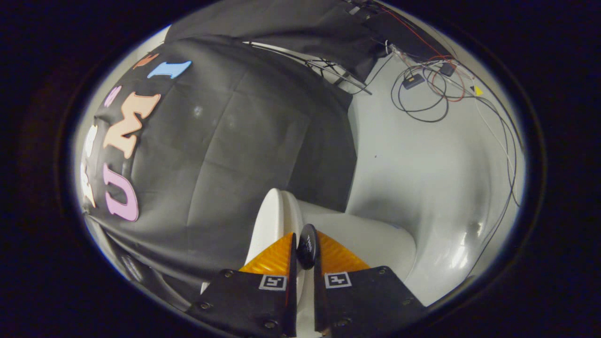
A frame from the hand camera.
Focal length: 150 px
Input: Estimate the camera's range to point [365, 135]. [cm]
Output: 75.4 cm
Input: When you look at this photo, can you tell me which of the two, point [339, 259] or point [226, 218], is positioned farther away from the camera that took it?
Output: point [226, 218]
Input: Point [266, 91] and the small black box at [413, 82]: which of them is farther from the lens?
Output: point [266, 91]
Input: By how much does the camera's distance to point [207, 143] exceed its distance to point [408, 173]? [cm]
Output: 7.6 cm
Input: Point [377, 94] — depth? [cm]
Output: 68.5 cm
